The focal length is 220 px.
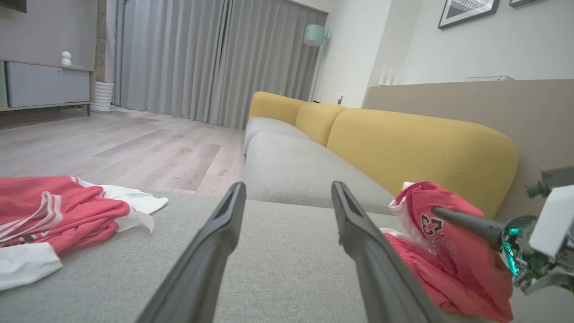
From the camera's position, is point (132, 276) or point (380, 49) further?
point (380, 49)

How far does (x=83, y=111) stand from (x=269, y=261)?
10.799 feet

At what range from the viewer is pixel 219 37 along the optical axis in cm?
327.1

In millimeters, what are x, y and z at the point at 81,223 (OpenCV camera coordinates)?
(-248, 64, 255)

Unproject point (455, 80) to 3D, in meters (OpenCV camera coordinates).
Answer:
(1.100, -0.594, 1.392)

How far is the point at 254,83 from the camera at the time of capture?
355.9 centimetres

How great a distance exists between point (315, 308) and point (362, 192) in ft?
1.922

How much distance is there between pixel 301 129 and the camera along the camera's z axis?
2558 millimetres

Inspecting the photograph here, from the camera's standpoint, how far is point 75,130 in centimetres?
180.3

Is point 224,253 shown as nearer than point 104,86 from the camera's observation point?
Yes

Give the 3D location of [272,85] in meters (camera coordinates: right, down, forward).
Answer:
(-0.245, -1.419, 3.624)

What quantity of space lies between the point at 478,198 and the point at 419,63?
4.692 feet

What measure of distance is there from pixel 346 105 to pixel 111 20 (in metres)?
3.414

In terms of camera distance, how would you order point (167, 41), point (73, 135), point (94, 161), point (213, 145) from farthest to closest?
point (167, 41)
point (213, 145)
point (73, 135)
point (94, 161)

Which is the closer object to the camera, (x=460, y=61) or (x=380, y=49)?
(x=460, y=61)

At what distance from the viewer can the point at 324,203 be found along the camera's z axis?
27.50 inches

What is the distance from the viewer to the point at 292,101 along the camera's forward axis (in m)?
2.878

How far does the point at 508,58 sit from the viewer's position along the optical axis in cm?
109.6

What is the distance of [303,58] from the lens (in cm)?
358.5

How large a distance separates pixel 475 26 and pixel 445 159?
120.8 centimetres

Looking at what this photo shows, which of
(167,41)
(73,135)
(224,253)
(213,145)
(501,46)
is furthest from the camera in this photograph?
(167,41)

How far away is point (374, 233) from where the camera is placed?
7.2 cm

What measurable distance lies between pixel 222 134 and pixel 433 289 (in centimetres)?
291.7
